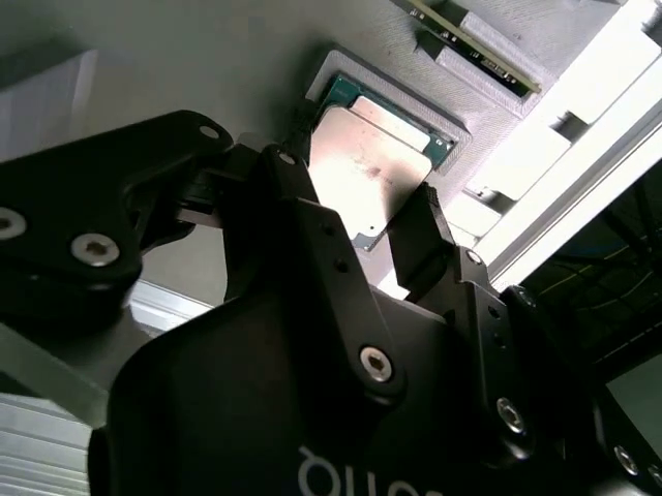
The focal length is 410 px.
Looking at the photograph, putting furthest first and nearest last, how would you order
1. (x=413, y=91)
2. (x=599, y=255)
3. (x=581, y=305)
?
(x=581, y=305), (x=599, y=255), (x=413, y=91)

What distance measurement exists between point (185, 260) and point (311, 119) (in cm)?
9.3

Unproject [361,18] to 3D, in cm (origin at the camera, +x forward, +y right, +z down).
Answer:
(13.0, 1.0, -7.3)

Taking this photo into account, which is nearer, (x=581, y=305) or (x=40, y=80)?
(x=40, y=80)

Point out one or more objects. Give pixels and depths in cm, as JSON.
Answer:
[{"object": "cpu", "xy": [374, 171], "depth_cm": 14.7}, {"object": "grey fixture tray", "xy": [453, 111], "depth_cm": 14.7}]

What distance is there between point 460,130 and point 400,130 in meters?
0.022

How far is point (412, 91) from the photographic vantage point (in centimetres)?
14.1

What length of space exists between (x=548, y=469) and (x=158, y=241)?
0.098 m

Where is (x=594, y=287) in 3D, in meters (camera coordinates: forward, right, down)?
(1.300, 0.850, 0.132)

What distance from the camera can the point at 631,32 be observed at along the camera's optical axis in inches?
5.49

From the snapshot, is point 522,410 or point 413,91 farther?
point 413,91

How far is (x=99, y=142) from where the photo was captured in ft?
0.274

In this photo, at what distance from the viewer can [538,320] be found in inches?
4.42

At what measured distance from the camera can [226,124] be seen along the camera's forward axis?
5.93 inches

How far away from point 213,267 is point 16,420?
22.1cm

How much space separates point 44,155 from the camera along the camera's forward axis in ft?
0.241

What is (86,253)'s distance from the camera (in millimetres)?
62

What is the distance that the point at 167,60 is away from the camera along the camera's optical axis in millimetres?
137
